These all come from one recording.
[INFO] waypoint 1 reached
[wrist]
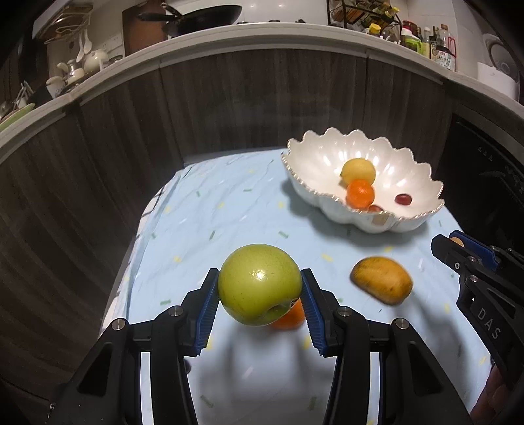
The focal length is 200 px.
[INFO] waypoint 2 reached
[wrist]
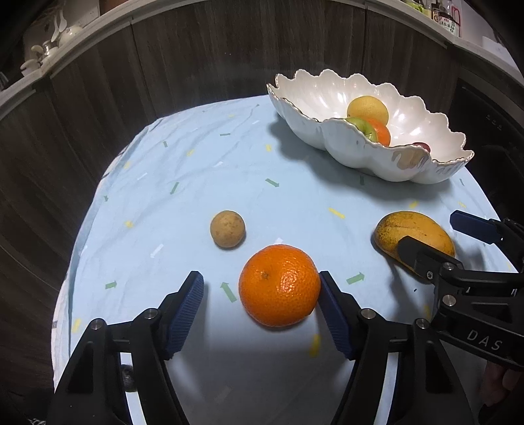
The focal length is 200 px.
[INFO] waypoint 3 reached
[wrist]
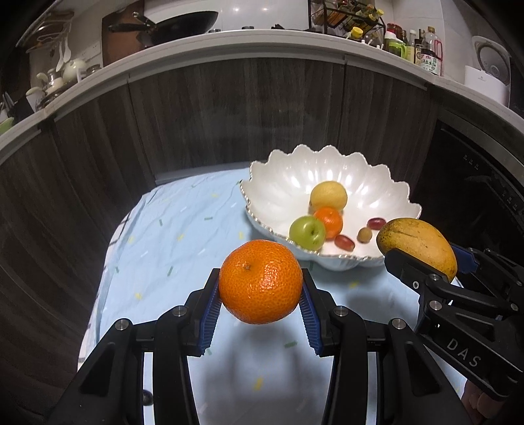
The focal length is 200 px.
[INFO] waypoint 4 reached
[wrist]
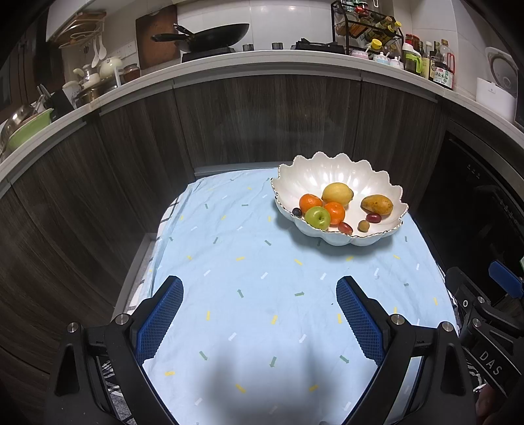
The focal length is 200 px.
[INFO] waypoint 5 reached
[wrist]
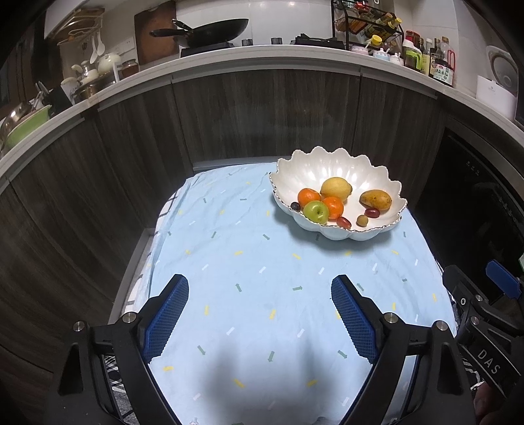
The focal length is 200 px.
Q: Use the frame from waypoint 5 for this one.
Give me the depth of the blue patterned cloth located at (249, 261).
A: 33.3 cm
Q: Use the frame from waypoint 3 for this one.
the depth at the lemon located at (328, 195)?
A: 28.7 cm
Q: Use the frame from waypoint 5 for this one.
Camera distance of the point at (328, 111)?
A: 54.8 cm
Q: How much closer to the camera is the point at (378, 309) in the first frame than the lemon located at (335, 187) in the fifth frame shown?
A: 19.8 cm
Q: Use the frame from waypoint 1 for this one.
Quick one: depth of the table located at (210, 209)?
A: 31.8 cm
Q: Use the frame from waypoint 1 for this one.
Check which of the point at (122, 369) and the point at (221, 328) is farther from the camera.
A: The point at (221, 328)
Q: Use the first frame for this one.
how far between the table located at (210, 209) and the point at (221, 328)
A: 19.2 cm
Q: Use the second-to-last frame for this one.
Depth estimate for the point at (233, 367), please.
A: 21.1 cm
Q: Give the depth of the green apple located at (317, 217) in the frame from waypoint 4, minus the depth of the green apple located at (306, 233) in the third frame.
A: 9.8 cm
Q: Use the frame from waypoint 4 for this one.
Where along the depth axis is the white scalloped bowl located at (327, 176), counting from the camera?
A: 47.3 cm
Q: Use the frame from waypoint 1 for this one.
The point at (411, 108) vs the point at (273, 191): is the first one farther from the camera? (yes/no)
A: Yes
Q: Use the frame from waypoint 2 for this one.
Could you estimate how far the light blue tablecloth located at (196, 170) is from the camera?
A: 20.8 cm
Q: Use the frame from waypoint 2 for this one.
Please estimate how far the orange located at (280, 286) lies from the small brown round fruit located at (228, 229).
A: 5.9 cm
